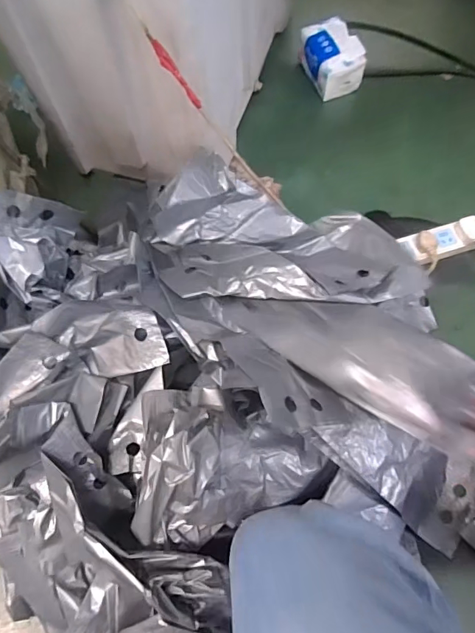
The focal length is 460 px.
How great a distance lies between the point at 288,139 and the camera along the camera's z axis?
3.197ft

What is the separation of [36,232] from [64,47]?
0.27m

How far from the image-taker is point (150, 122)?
74.9 centimetres

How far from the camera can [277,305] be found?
0.66 meters

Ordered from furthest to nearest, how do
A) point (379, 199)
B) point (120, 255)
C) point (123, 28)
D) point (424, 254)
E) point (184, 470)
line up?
1. point (379, 199)
2. point (424, 254)
3. point (120, 255)
4. point (123, 28)
5. point (184, 470)

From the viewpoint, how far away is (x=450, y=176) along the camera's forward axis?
0.96 m

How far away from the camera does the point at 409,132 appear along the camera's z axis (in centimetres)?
100.9

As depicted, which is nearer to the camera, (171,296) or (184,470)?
(184,470)

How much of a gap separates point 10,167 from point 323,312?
510 millimetres

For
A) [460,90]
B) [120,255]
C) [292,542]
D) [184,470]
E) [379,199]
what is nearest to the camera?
[292,542]

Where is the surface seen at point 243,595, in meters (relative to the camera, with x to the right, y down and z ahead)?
(0.006, 0.280, 0.460)

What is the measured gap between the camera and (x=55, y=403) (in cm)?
65.4

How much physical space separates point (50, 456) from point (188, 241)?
0.35m

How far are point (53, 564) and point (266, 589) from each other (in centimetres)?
33.2

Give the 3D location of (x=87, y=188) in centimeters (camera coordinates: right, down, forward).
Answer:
(-32.4, -27.6, 99.1)

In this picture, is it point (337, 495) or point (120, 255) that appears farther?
point (120, 255)

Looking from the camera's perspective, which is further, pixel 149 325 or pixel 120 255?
pixel 120 255

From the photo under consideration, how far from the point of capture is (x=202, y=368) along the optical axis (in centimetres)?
67.2

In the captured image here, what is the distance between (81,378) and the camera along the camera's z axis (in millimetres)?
664

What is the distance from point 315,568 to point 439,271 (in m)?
0.62

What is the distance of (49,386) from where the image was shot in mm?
637

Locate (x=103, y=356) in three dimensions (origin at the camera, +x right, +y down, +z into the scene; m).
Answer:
(-0.194, 0.058, 0.662)

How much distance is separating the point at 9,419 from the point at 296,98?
34.08 inches
